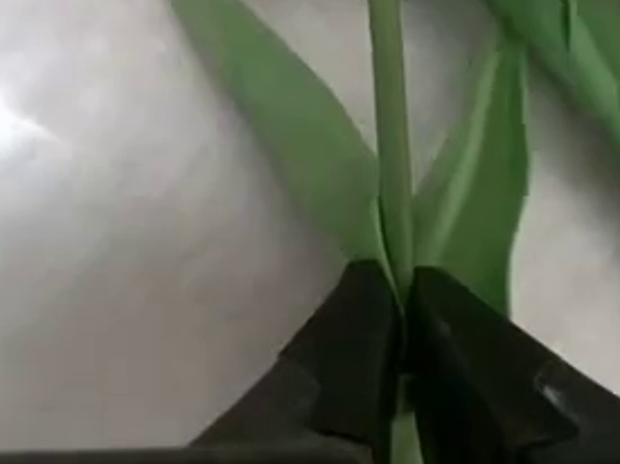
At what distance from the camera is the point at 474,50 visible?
146 mm

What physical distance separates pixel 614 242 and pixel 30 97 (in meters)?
0.119

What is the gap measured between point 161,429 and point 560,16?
0.101m

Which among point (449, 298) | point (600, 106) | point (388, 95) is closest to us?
point (449, 298)

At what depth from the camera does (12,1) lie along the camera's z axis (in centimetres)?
12.2

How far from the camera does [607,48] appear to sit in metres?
0.136

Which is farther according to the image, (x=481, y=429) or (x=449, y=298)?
(x=449, y=298)

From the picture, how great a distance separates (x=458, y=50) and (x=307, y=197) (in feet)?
0.152

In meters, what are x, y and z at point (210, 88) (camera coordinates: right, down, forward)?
(-0.018, -0.026, 0.132)

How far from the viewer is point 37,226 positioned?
12.1cm

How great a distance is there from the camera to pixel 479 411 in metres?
0.069

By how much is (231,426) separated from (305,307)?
0.072 meters

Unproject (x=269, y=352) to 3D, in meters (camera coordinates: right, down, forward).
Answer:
(-0.007, 0.021, 0.132)

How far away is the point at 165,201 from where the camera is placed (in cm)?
12.8

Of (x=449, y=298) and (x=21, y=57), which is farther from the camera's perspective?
(x=21, y=57)

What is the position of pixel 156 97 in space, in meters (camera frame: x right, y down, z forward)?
(-0.027, -0.024, 0.128)

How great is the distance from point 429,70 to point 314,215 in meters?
0.040

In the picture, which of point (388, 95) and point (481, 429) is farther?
point (388, 95)

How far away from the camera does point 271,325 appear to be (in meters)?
0.132

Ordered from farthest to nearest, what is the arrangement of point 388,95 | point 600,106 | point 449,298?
point 600,106 → point 388,95 → point 449,298

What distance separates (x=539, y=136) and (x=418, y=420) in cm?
7.8

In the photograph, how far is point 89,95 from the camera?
12.5 centimetres

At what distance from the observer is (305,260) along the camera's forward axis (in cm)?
13.5
